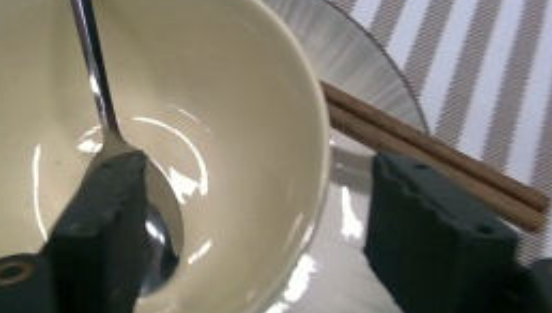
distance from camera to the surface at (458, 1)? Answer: Around 25.3 centimeters
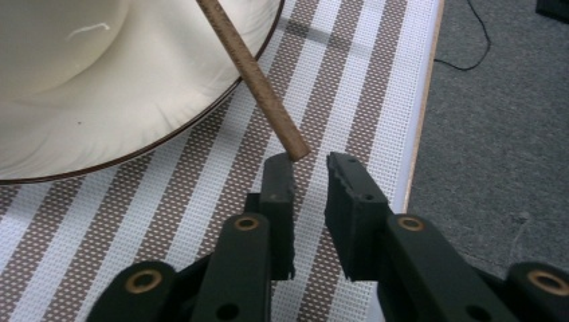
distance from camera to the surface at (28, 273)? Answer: Around 11.2 centimeters
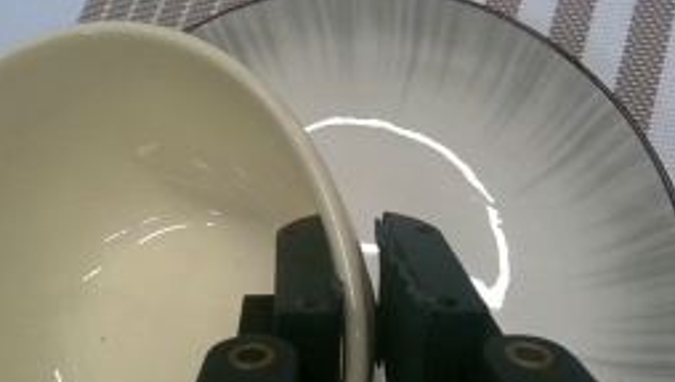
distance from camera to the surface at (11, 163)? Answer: Around 12.3 centimeters
